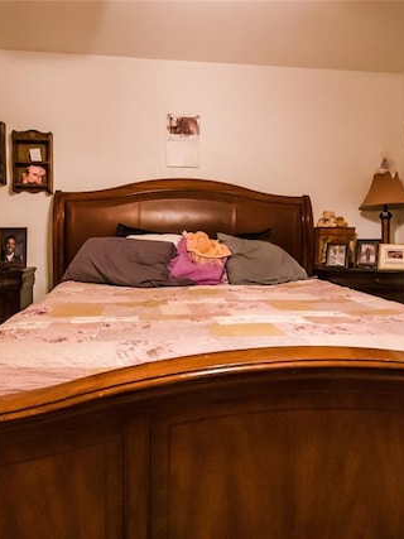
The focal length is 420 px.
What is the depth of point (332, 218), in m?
3.378
